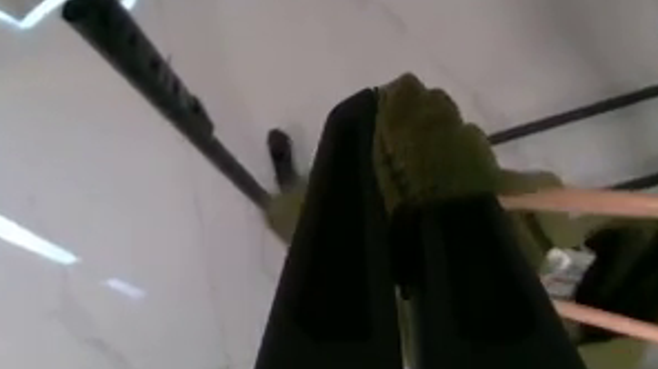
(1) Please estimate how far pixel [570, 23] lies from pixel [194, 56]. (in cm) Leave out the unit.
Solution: 70
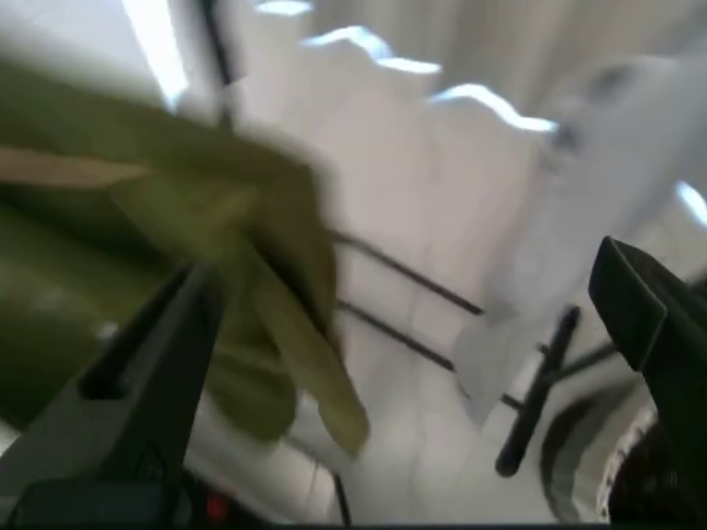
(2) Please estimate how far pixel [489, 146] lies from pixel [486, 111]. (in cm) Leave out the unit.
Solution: 12
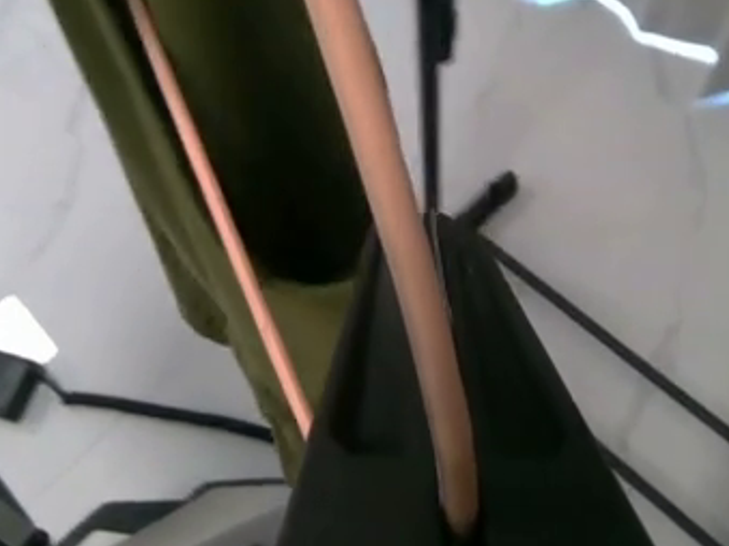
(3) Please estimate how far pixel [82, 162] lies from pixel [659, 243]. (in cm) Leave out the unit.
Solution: 104
